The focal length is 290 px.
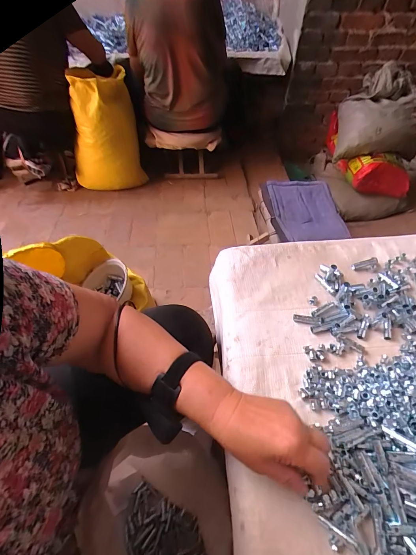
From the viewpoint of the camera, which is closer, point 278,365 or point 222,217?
point 278,365

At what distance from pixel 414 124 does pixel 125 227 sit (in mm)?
1675

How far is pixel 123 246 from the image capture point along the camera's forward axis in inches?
51.83

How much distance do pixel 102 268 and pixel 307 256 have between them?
55.7cm

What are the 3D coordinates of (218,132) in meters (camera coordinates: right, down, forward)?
(0.049, -0.702, 1.413)

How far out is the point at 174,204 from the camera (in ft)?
4.75

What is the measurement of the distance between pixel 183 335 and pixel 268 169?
5.388 feet

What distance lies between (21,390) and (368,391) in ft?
1.40

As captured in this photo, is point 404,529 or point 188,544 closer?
point 404,529

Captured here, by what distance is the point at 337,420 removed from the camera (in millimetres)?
390

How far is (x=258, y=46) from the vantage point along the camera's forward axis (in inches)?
74.74

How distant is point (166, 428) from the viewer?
0.38 m

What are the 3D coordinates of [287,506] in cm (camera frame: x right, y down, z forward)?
(9.3, 26.6, 34.0)

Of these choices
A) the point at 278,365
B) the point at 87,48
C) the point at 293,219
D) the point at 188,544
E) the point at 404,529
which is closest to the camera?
the point at 404,529

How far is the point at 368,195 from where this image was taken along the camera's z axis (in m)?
1.78

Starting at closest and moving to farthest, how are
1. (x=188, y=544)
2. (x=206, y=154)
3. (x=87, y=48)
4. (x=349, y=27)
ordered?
(x=188, y=544) → (x=87, y=48) → (x=206, y=154) → (x=349, y=27)

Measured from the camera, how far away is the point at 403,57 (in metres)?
1.77

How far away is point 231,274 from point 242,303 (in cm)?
6.9

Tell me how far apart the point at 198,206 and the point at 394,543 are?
4.308 feet

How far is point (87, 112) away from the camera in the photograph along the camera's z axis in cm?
118.0

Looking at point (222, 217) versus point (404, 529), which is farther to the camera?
point (222, 217)

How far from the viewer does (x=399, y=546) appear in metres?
0.32

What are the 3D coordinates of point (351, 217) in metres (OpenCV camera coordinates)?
(0.876, -0.368, 1.791)
